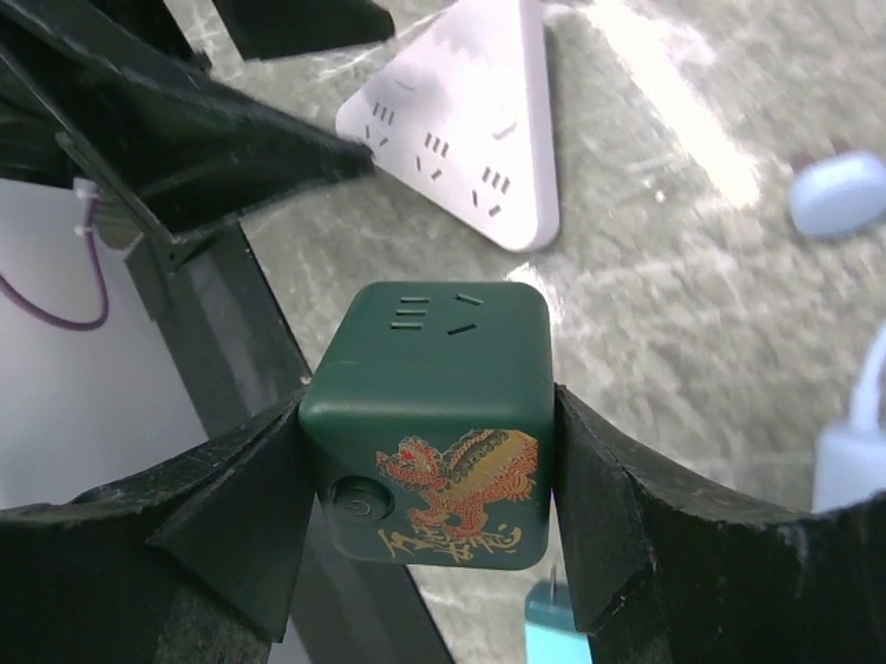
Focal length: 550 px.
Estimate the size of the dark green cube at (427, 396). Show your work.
Real span ≈ 7.3 cm
Edge pixels: (427, 282), (427, 563)
Apparent span = 563 − 282 = 281 px
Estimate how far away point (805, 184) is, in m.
0.227
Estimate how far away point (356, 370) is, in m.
0.123
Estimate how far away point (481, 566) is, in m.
0.138
